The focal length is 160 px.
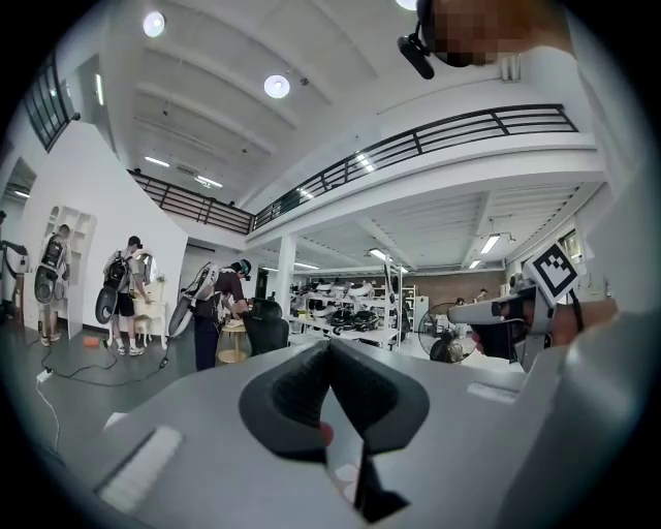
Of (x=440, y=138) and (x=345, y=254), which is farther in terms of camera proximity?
(x=345, y=254)

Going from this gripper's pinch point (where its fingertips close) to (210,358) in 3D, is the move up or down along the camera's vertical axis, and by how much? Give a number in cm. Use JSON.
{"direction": "down", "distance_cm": 96.8}

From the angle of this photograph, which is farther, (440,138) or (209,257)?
(209,257)

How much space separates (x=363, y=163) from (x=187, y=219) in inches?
178.47

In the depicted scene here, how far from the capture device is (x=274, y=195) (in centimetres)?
619.9

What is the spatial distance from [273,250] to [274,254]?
0.420 metres

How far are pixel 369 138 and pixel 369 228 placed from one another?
3.432m

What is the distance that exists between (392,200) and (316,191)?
80.19 inches

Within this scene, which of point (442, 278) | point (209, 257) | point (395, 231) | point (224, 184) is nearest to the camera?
point (395, 231)

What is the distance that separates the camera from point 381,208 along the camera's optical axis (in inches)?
77.46

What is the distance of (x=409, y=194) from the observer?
1624 mm

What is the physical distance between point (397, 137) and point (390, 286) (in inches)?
92.86

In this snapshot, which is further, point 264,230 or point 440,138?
point 264,230

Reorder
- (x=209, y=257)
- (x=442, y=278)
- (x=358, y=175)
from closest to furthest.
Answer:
(x=358, y=175) → (x=209, y=257) → (x=442, y=278)

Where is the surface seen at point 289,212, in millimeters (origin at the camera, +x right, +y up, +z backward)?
(-812, 1023, -3015)

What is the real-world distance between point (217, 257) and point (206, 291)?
4.224 m

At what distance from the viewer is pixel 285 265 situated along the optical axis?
9.724ft

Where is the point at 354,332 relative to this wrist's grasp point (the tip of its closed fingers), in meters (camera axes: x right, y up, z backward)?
(0.312, -0.840, -1.777)

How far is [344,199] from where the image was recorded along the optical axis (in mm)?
2241

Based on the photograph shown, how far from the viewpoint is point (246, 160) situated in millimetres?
5025

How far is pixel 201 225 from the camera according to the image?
3.573 metres

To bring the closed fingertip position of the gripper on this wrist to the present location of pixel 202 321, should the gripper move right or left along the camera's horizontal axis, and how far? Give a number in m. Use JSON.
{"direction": "left", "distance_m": 1.294}

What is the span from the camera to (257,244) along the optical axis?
157.77 inches

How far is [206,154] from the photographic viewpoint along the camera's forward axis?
4.282 metres

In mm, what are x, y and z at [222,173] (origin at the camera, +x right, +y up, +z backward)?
(-4644, 3893, -5409)

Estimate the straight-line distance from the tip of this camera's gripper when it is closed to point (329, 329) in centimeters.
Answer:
214.6

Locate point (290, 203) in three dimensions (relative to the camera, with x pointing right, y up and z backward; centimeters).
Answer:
(-98.4, 150.6, -371.4)
